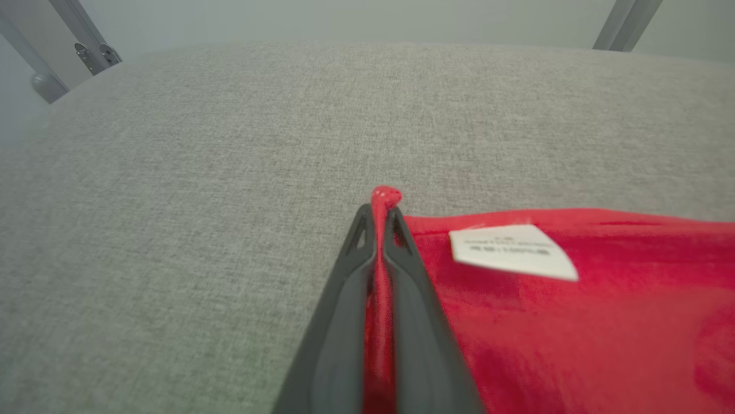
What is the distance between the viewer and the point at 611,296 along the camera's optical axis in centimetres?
8.7

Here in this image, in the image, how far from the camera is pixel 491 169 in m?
0.122

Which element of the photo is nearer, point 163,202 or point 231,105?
point 163,202

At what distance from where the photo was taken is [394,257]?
0.077m

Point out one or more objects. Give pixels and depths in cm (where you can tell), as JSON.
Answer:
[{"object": "label", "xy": [511, 251]}, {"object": "red fabric", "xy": [573, 333], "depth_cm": 7.9}]

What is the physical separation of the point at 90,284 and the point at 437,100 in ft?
0.579

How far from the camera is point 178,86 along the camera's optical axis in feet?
0.622

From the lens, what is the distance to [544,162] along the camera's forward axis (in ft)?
0.404

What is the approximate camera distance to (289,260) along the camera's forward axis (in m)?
0.100

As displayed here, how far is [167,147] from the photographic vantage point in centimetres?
14.5

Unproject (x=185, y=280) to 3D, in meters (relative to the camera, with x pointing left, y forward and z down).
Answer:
(0.065, 0.098, 0.031)

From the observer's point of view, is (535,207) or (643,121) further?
(643,121)

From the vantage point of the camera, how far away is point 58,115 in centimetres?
18.7

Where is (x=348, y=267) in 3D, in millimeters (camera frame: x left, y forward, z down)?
(6, 75, 19)

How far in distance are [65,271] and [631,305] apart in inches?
7.97

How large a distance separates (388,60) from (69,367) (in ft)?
0.708

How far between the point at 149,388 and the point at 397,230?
0.287ft

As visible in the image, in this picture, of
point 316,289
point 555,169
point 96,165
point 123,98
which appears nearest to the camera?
point 316,289
